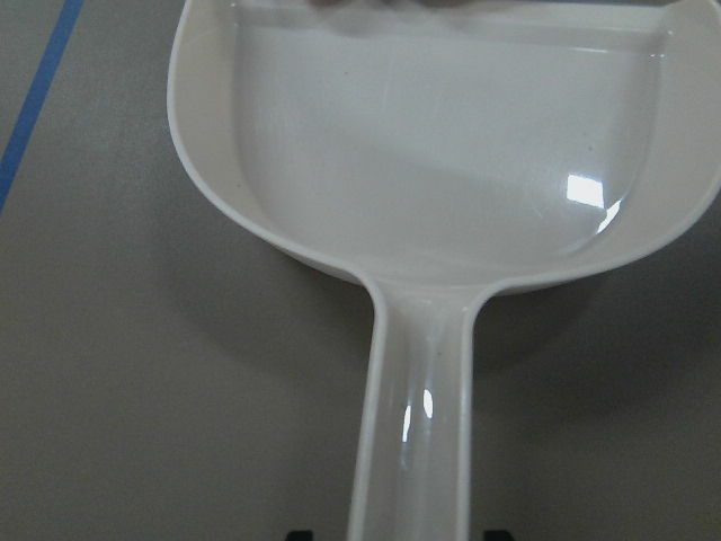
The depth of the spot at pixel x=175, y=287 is 239 mm.
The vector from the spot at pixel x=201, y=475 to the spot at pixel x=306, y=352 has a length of 66 mm.
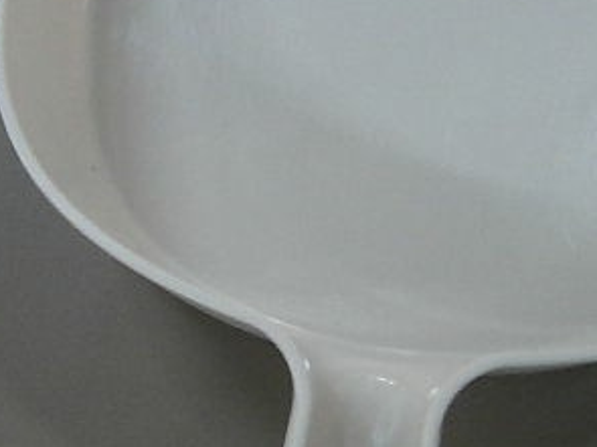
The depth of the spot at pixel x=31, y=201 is 278 mm.
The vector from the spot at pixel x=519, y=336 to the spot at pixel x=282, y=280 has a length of 68 mm.
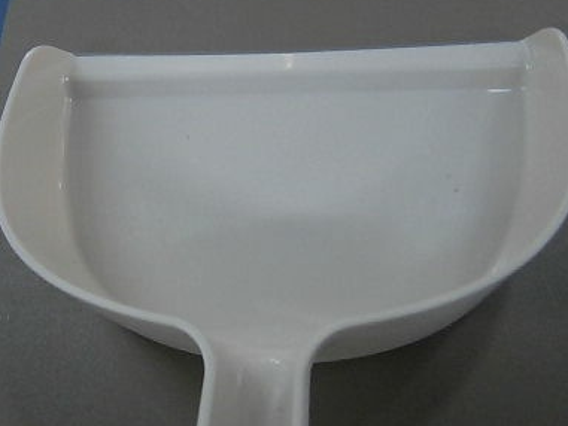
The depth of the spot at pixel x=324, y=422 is 254 mm.
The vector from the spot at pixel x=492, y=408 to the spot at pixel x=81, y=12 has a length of 276 mm.
